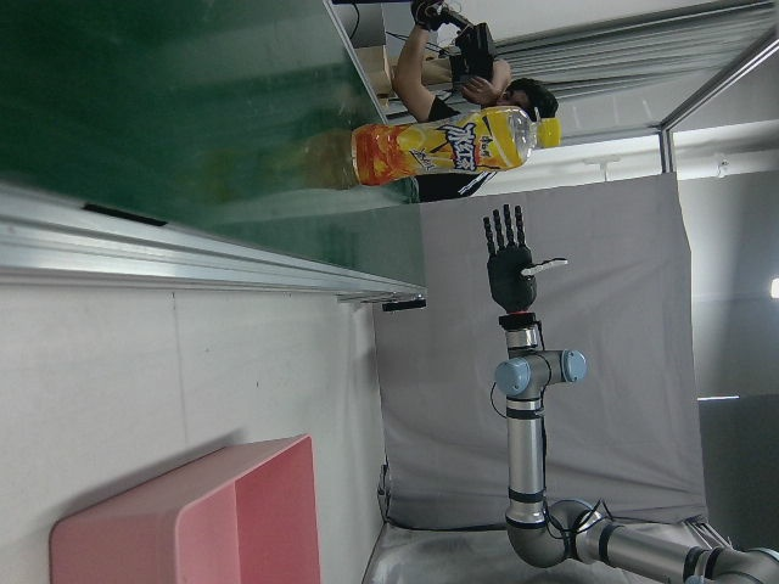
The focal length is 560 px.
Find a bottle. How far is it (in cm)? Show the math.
Location: (491, 139)
Edge pixels: (453, 116), (460, 172)
Span in pixels = sqrt((460 - 453)^2 + (172 - 116)^2) = 56 px
True span: about 5.9 cm
Distance = focal length * true span / span in pixels = 560 * 5.9 / 56 = 59.0 cm
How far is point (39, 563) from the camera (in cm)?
38.8
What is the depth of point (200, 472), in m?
0.523
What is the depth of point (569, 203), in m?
1.668
